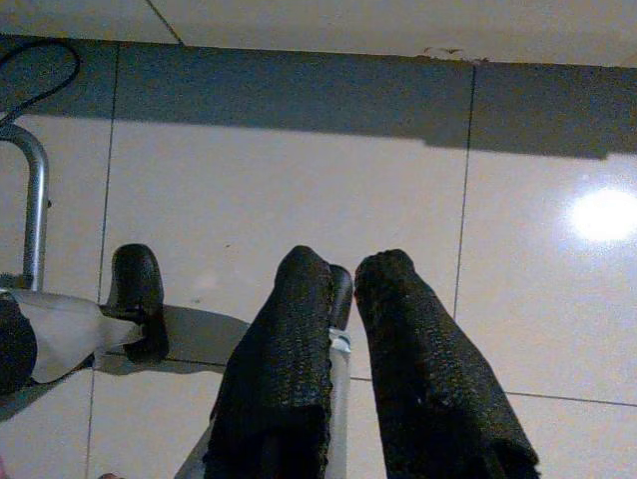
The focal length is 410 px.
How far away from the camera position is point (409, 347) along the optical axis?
0.226ft

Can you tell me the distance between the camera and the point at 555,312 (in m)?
0.620

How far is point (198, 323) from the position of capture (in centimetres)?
65.2

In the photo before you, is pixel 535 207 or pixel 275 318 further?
pixel 535 207

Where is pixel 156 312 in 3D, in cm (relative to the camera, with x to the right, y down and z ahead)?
(-25.3, 11.3, 63.1)

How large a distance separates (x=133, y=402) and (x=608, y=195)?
820mm

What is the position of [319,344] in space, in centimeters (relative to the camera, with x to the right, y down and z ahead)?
(0.0, 1.7, 6.7)

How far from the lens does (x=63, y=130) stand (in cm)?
65.7

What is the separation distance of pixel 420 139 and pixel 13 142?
65.6cm

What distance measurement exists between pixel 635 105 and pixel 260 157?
580 millimetres

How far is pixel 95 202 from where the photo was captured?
0.657 m

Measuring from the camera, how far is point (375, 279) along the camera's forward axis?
0.093 metres

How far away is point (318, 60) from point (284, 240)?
289 mm

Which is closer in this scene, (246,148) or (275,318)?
(275,318)

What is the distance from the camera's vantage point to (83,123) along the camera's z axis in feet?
2.150

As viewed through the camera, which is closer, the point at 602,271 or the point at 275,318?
the point at 275,318

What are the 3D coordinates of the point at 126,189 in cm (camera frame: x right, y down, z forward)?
(-31.3, -8.1, 65.4)

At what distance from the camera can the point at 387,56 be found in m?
0.627

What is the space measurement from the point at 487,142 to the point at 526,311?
26.7 centimetres

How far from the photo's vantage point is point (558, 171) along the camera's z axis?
61.8 centimetres

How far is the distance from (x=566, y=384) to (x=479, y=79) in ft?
1.602
